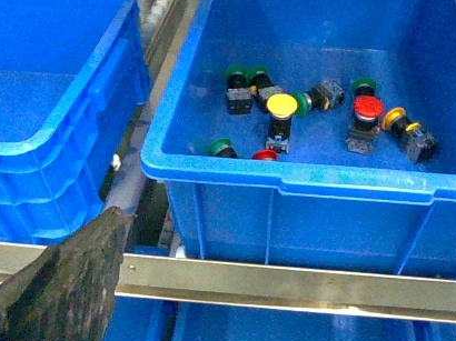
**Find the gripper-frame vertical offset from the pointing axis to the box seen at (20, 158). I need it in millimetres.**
down by 136 mm

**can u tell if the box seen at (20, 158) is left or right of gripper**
left

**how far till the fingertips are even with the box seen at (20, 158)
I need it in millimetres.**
229 mm

